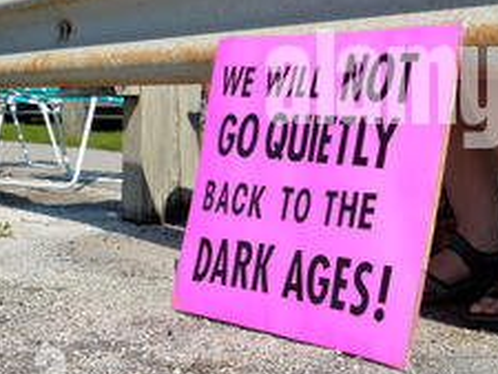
<question>Does the pink protest sign at x=319, y=184 have a width larger than 70 centimetres? Write 1 for yes and 0 for no.</question>
<answer>0</answer>
<question>Give the depth of the pink protest sign at x=319, y=184 relative to the camera. Round it. Don't use digits.</question>
<answer>one hundred eighty-nine centimetres</answer>
